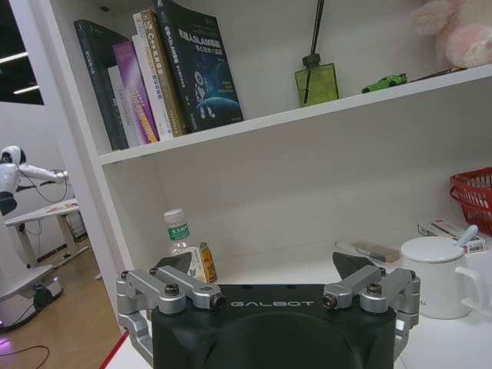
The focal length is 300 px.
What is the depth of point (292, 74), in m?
0.71
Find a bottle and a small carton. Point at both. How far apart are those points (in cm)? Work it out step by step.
Bottle: pixel (317, 80), depth ≈ 67.5 cm
Small carton: pixel (440, 227), depth ≈ 66.7 cm
Offset across the image ≈ 42.7 cm
Depth offset = 67.5 − 66.7 = 0.8 cm
Straight-line distance = √(offset across the image² + depth offset²) = √(42.7² + 0.8²) = 42.7 cm
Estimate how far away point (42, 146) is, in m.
4.31
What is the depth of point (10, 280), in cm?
231.8
